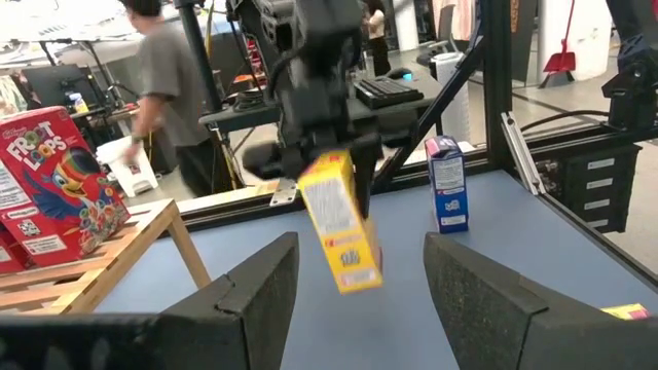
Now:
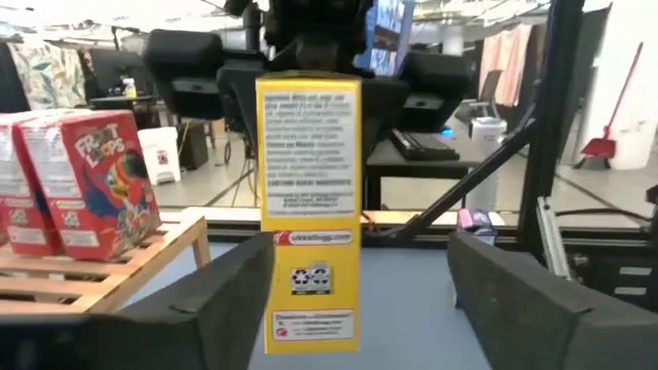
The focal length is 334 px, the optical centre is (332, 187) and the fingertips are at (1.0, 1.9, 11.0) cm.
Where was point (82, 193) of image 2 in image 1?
[31, 198]
